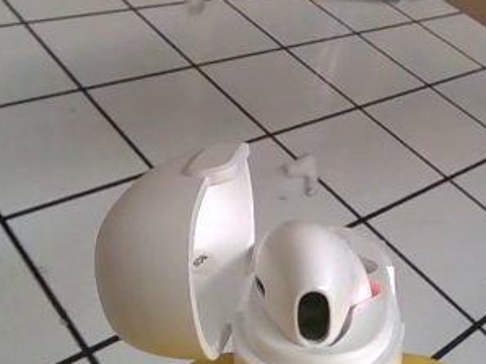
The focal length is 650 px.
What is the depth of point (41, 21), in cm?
52.4
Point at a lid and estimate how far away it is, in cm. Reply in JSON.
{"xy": [176, 238], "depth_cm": 7.0}
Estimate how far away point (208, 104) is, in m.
0.494
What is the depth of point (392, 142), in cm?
51.8
